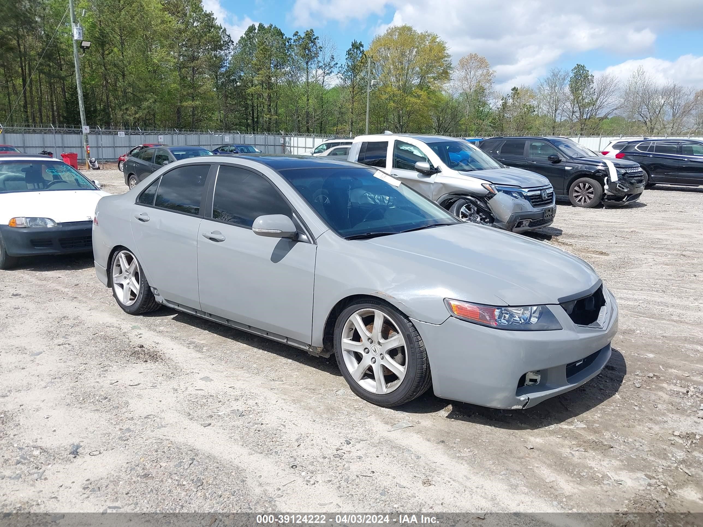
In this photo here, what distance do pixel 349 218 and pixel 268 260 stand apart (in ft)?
2.27

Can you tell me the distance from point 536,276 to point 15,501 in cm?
315

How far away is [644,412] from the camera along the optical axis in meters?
3.60

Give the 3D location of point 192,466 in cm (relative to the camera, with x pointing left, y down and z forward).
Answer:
(86, 110, 293)

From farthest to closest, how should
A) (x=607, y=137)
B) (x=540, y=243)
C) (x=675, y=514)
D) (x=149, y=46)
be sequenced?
(x=149, y=46) → (x=607, y=137) → (x=540, y=243) → (x=675, y=514)

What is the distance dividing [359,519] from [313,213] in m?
2.18

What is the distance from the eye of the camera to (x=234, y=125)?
73188 mm

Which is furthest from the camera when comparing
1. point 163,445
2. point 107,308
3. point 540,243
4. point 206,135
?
point 206,135

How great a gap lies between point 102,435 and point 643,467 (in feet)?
10.1

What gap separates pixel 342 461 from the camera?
3.00 metres

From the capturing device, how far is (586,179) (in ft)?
45.7

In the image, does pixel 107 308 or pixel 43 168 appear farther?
pixel 43 168

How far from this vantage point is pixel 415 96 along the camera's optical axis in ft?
205

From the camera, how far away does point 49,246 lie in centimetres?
724

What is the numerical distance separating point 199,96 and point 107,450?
63393 millimetres

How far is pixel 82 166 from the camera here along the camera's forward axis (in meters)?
33.8

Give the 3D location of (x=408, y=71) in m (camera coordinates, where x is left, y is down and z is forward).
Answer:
(-6.50, -22.05, 62.31)

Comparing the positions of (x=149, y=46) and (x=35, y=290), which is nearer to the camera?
(x=35, y=290)

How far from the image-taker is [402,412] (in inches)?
140

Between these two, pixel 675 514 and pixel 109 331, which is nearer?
pixel 675 514

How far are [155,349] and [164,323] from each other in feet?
2.30

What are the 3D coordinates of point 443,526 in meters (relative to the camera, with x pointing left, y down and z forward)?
(-0.42, 1.21, 2.48)

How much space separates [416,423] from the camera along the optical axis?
3426 millimetres
